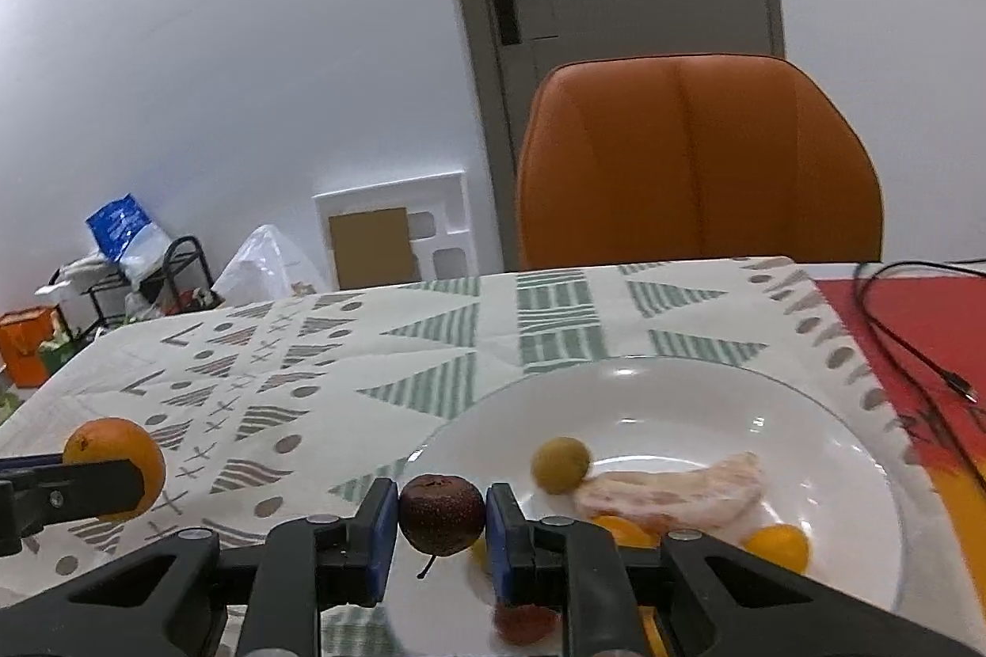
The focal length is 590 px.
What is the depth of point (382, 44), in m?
1.497
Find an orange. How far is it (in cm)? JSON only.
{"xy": [104, 438], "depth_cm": 19.2}
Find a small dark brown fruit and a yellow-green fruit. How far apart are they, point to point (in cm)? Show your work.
Small dark brown fruit: pixel (439, 510), depth ≈ 12.6 cm
Yellow-green fruit: pixel (562, 460), depth ≈ 25.8 cm
Offset across the image ≈ 5.5 cm
Depth offset = 25.8 − 12.6 = 13.2 cm
Distance = √(offset across the image² + depth offset²) = √(5.5² + 13.2²) = 14.3 cm
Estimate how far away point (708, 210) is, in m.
0.691
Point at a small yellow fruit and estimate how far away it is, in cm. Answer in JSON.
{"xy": [782, 542], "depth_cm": 19.1}
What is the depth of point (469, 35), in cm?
145.3
